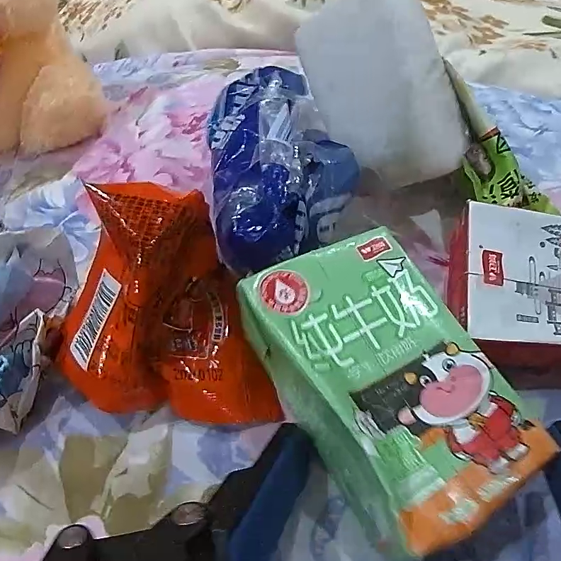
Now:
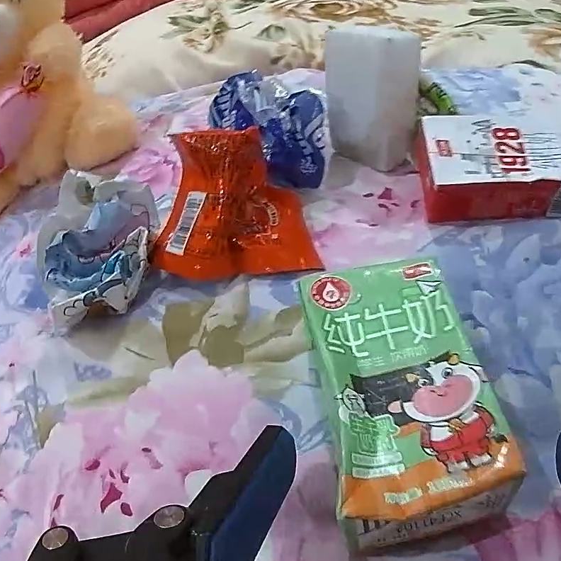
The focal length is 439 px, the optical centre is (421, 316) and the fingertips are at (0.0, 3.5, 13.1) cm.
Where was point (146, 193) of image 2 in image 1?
[61, 245]
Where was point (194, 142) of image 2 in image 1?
[109, 204]
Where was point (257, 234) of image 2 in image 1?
[189, 355]
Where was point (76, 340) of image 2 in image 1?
out of view
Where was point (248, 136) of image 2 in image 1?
[185, 207]
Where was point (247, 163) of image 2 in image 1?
[185, 244]
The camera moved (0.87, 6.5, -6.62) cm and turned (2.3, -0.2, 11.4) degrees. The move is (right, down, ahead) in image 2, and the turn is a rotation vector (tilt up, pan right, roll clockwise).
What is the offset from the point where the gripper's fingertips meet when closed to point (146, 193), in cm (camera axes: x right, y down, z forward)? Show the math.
Match in image 1: (61, 245)
Lens distortion: too large to triangulate
Estimated depth ≈ 17.8 cm
Right of the camera ≈ -13.4 cm
Down from the camera ≈ -6.0 cm
Offset = (right, down, depth) - fingertips = (-13.4, -6.0, 17.8) - (0.0, 3.5, 13.1) = (-13.4, -9.5, 4.7) cm
Is that point where the fingertips would close? no
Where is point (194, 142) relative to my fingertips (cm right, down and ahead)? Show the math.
Match in image 1: (109, 204)
Lens distortion: too large to triangulate
Estimated depth ≈ 16.1 cm
Right of the camera ≈ -9.8 cm
Down from the camera ≈ -7.5 cm
Offset = (right, down, depth) - fingertips = (-9.8, -7.5, 16.1) - (0.0, 3.5, 13.1) = (-9.8, -11.0, 3.0) cm
Is that point where the fingertips would close? no
